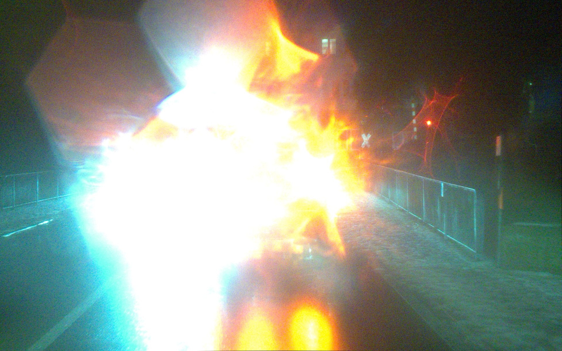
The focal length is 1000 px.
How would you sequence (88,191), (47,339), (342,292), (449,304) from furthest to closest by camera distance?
(88,191), (342,292), (449,304), (47,339)

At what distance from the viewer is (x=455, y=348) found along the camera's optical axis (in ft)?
25.5

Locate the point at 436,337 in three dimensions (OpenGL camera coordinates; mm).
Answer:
(1283, -1341, -8177)

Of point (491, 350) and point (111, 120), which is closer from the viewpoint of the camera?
point (491, 350)

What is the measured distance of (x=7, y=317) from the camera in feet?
30.6

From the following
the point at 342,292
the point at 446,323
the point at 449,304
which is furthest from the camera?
the point at 342,292

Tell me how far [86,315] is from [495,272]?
536 centimetres

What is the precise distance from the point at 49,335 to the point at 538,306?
4.45 meters

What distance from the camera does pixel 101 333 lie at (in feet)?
28.1

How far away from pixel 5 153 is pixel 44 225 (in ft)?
85.9

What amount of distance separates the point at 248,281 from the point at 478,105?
64.6 ft

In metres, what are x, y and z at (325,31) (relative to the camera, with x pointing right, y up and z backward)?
(3.39, 10.09, -72.63)

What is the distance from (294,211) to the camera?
13.2m

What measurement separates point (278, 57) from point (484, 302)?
64195mm

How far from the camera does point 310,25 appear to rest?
72864 millimetres

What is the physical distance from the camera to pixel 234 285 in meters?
13.3

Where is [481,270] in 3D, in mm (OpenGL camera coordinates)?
(2512, -1215, -12441)

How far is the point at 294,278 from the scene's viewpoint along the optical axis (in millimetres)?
13188

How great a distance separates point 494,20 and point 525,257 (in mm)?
20746

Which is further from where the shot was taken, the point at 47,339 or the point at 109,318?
the point at 109,318

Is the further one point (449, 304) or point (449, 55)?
point (449, 55)

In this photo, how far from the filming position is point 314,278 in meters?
13.0

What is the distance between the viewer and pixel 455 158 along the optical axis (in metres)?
33.8
